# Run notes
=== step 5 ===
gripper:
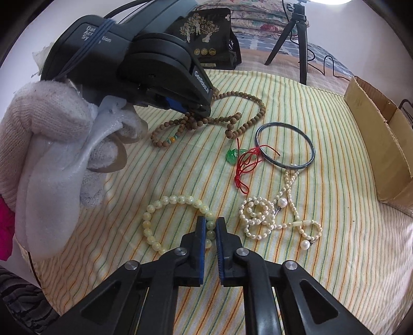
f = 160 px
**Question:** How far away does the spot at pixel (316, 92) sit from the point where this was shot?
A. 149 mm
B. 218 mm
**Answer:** B. 218 mm

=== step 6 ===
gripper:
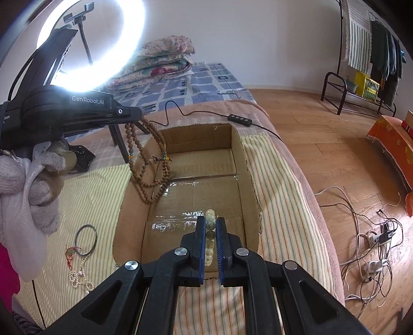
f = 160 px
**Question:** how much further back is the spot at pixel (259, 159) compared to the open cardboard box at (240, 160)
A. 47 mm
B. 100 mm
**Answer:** A. 47 mm

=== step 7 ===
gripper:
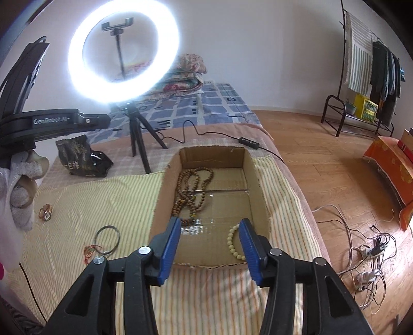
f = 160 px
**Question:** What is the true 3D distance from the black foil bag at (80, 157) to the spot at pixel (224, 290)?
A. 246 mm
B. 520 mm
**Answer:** B. 520 mm

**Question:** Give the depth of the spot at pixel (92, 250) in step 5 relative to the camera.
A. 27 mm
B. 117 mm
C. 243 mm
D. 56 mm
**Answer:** B. 117 mm

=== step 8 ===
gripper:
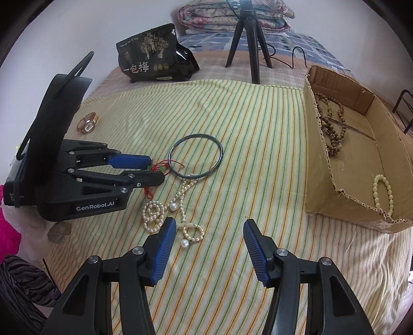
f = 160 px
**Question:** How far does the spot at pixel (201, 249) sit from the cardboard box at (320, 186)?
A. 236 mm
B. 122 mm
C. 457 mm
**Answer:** B. 122 mm

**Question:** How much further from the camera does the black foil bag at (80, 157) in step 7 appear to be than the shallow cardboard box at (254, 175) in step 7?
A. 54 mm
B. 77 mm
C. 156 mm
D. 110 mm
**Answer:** B. 77 mm

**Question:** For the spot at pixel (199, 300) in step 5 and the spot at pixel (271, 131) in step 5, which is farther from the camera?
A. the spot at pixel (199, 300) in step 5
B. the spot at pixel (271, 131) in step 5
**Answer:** B. the spot at pixel (271, 131) in step 5

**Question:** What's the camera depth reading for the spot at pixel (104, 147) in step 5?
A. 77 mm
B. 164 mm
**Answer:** A. 77 mm

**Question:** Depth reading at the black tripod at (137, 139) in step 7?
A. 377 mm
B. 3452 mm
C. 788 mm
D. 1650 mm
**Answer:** A. 377 mm

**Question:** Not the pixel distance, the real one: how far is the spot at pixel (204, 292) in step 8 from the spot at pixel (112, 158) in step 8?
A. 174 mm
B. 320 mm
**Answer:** A. 174 mm

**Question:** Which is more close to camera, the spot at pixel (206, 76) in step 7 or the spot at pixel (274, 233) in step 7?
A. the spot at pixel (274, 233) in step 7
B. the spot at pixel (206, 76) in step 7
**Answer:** A. the spot at pixel (274, 233) in step 7

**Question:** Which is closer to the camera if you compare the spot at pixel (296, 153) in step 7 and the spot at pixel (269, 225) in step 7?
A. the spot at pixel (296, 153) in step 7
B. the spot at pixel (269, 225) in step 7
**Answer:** B. the spot at pixel (269, 225) in step 7

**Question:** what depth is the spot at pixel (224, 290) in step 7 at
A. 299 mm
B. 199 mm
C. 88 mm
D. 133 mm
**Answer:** B. 199 mm

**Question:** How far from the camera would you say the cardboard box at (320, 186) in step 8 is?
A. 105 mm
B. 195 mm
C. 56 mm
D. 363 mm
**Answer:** A. 105 mm

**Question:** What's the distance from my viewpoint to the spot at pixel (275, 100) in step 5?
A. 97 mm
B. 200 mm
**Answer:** B. 200 mm

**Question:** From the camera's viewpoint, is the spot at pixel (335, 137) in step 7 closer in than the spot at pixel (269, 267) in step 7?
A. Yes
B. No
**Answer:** B. No

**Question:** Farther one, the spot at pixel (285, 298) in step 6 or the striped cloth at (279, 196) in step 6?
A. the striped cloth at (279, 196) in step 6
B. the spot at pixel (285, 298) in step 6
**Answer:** A. the striped cloth at (279, 196) in step 6

